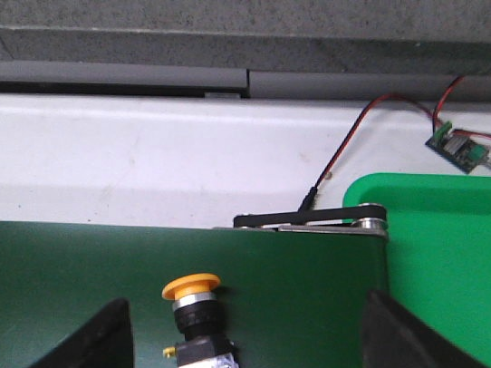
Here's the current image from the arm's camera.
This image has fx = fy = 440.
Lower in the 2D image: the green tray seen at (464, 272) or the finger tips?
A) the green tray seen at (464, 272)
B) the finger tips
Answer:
B
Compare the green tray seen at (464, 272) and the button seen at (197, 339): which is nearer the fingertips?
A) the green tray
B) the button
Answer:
B
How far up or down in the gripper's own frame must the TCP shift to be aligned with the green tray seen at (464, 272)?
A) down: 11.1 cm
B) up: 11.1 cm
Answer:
A
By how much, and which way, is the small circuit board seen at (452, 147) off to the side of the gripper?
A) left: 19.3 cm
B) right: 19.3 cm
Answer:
B
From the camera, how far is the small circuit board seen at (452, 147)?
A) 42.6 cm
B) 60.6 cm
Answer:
A
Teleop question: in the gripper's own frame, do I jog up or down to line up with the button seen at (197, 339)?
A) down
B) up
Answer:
A
